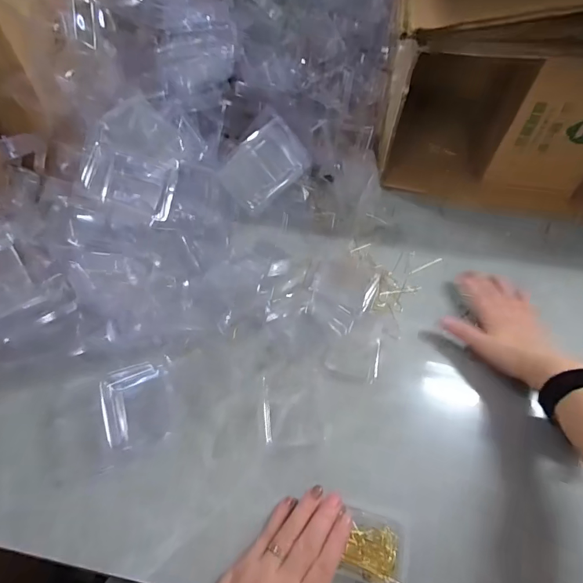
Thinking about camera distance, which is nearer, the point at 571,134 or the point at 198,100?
the point at 198,100

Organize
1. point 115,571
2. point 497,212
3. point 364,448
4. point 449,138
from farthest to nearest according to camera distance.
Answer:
1. point 449,138
2. point 497,212
3. point 364,448
4. point 115,571

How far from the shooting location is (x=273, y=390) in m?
0.431

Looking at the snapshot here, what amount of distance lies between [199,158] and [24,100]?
0.657 ft

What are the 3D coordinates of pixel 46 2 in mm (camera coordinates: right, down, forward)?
(-266, -314, 414)

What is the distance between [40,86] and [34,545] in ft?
1.522

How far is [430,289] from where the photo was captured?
1.721 ft

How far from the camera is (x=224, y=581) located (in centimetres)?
32.7

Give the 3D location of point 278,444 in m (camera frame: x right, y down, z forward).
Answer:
(-0.014, 0.158, 0.399)

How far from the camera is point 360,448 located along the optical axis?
0.410 meters

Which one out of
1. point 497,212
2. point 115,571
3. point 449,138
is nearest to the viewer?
point 115,571

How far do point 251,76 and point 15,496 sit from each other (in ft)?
1.895

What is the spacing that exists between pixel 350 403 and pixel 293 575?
0.172m

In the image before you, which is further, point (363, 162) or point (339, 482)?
point (363, 162)

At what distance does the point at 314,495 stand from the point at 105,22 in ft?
1.697

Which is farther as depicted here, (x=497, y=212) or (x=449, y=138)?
(x=449, y=138)

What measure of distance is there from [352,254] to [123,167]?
1.025ft

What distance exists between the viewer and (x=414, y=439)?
1.375 ft

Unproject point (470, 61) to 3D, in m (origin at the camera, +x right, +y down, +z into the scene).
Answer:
(0.288, -0.371, 0.634)

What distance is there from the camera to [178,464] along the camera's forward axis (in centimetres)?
38.8

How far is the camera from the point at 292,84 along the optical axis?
576 millimetres

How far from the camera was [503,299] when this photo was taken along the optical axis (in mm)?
493

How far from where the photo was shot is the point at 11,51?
0.381 metres
